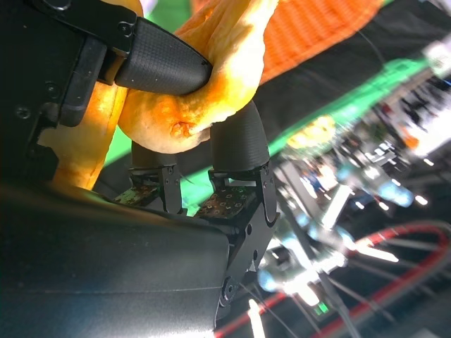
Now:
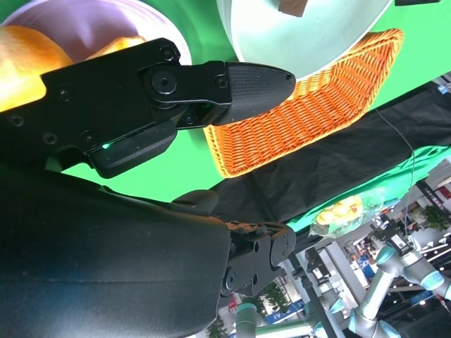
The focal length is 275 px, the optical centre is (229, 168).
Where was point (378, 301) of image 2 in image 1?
[338, 211]
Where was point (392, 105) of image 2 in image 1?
hidden
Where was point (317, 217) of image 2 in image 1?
[288, 139]
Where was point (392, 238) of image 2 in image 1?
[354, 154]
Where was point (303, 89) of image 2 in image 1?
out of view
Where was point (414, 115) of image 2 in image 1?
[389, 26]
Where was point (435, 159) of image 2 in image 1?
[401, 75]
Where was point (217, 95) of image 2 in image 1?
moved
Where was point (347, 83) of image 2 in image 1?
out of view
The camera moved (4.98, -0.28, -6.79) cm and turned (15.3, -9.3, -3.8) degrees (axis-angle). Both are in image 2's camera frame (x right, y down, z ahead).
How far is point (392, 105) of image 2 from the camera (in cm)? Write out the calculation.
In image 1: hidden, so can't triangulate
Estimated depth ~ 101.9 cm
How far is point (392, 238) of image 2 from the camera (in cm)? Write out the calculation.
In image 1: (354, 154)
Lens distortion: small
With the camera's turn undone = (354, 154) rotated by (-15.3, 9.3, 3.8) degrees = (416, 242)
Shift in x = 416 - 392 = 24 px
Pixels from centre = 416 - 229 = 187 px
Depth = (focal length * move right - pixels from centre * move ahead) / shift = (275 * 4.98 - 187 * (-6.79)) / 24 = (1369.5 - (-1269.73)) / 24 = 2639.23 / 24 = 110.0 cm
